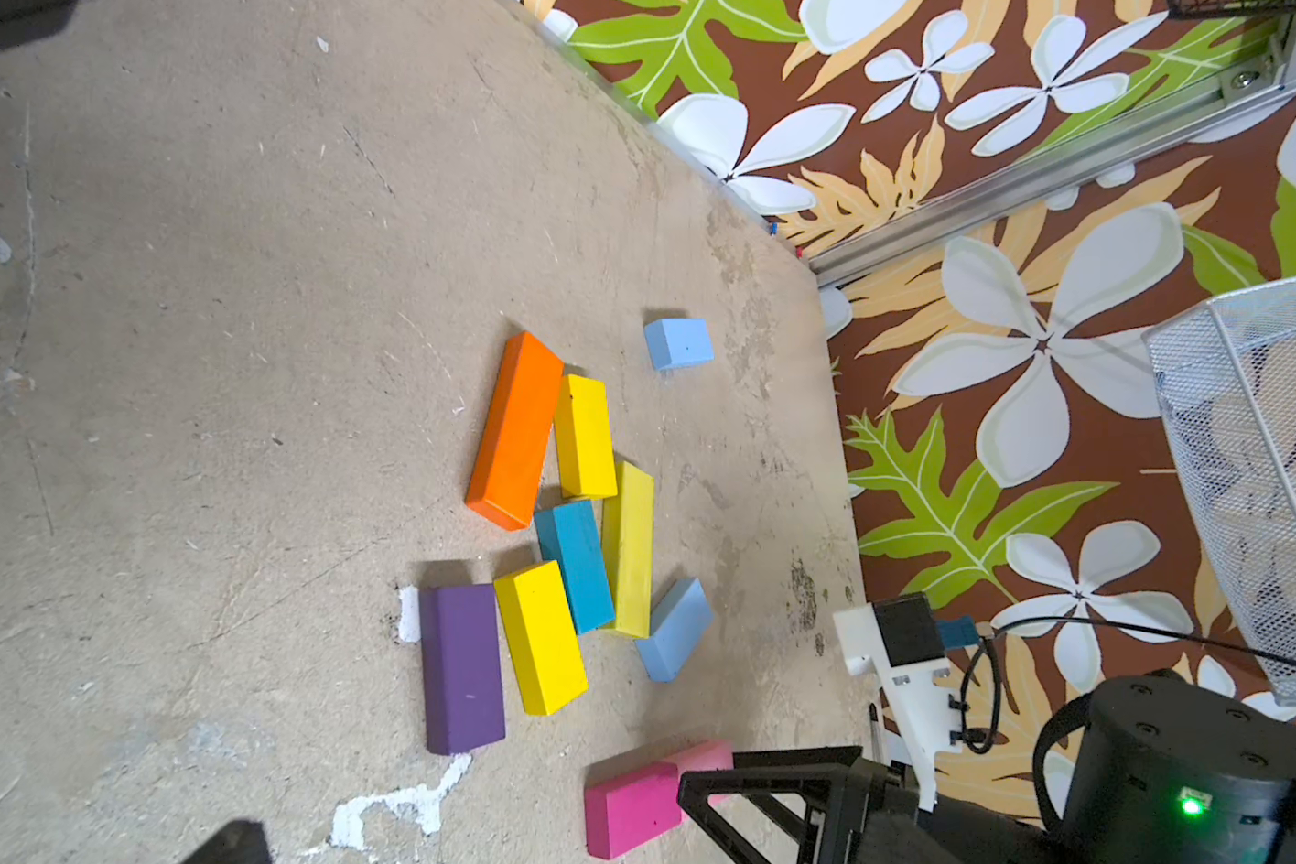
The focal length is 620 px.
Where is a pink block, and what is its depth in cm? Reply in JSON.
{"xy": [632, 804], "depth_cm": 30.3}
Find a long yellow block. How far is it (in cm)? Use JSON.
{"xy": [584, 423], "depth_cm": 32.5}
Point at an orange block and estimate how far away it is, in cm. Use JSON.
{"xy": [529, 382], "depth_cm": 30.0}
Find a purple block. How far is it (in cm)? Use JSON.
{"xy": [462, 656], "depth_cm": 24.4}
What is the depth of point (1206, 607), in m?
0.524
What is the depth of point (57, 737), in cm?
16.3
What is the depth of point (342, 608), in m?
0.227
